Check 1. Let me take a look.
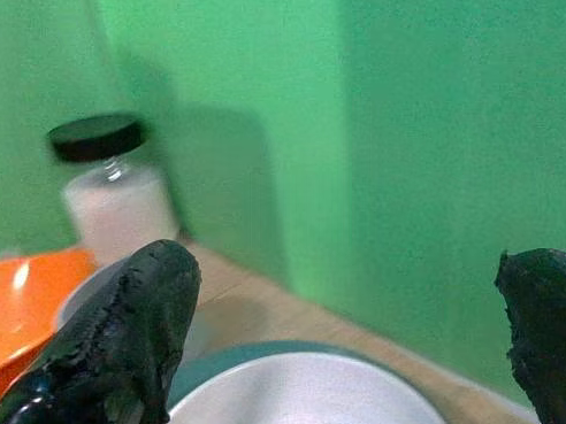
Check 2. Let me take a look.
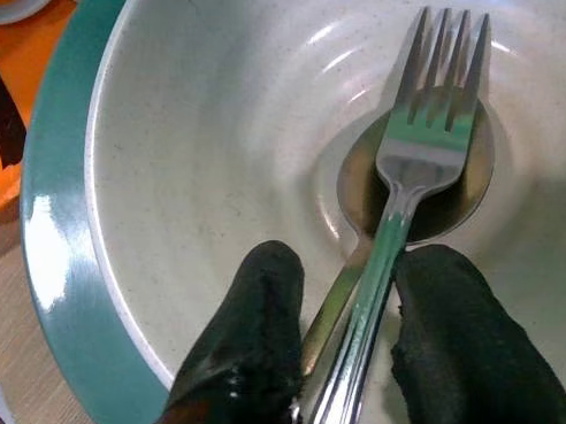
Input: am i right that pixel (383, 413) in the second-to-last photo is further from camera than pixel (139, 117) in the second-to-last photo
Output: no
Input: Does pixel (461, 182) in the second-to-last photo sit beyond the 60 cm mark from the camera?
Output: no
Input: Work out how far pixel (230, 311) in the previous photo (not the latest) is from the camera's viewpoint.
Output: 43.6 cm
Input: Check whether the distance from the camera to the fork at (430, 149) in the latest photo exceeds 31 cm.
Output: no
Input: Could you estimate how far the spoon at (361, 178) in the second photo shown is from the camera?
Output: 13.8 cm
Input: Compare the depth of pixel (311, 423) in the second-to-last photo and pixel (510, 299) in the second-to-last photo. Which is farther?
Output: pixel (311, 423) in the second-to-last photo
